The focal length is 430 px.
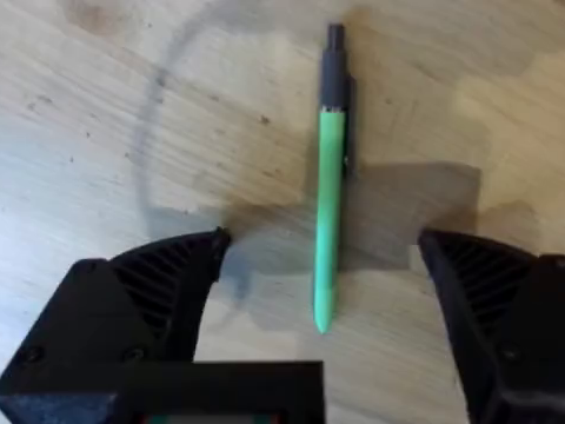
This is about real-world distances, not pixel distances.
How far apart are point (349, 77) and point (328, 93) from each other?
1.2 cm

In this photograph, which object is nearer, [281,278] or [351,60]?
[351,60]

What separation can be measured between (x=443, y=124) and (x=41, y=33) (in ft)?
0.551

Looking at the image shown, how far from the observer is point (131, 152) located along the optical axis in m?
0.195

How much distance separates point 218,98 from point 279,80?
27mm

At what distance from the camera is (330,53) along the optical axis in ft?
0.533

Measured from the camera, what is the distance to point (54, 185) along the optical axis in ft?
0.667

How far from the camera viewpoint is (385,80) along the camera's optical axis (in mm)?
176

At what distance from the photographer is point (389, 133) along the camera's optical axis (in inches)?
7.24

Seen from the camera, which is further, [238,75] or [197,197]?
[197,197]

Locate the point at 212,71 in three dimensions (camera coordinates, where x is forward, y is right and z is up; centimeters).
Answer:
(17.9, -2.8, 5.8)

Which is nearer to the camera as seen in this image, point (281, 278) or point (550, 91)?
point (550, 91)

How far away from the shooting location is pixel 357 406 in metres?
0.249

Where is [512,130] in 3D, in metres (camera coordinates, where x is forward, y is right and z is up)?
(0.180, 0.100, 0.036)

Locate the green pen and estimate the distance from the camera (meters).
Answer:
(331, 187), 0.181 meters

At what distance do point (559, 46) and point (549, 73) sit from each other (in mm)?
11

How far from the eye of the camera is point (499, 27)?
16.5 cm

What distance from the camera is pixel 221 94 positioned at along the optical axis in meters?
0.182
